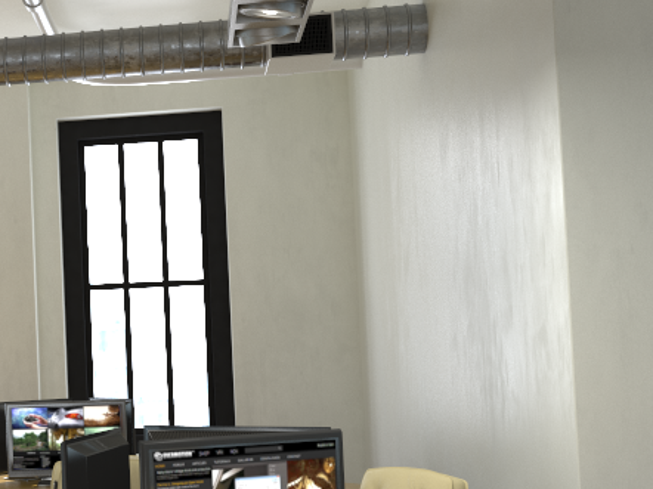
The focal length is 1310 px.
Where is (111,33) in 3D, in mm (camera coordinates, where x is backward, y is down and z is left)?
(-8756, -1410, 1387)

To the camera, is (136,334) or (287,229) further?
(136,334)

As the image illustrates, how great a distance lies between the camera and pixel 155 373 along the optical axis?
2022cm

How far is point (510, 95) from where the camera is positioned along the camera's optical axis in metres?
6.86

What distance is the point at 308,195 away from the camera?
12905 mm

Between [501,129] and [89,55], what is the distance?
2940 mm

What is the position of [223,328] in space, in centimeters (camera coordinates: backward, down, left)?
(-1292, 81, 96)

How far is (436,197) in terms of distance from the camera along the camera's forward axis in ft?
28.9

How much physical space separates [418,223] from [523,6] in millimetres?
3088

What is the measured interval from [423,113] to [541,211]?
9.56 feet

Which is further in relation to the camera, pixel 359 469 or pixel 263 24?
pixel 359 469

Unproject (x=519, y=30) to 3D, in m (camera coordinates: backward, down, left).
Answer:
(-6.65, -0.98, -0.84)

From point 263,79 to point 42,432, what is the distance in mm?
5343

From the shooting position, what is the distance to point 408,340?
10085 mm

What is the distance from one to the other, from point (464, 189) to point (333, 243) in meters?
4.98

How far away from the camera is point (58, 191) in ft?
41.6

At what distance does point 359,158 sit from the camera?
40.6ft

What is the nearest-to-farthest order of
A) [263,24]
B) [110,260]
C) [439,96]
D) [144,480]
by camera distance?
[144,480] → [263,24] → [439,96] → [110,260]

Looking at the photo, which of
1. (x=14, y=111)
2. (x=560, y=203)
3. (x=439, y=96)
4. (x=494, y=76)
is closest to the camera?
(x=560, y=203)

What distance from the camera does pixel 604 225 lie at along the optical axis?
6.03 metres

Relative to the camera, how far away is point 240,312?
41.9ft

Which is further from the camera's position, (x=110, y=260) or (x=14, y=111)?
(x=110, y=260)

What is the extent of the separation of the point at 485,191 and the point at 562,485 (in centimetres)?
185
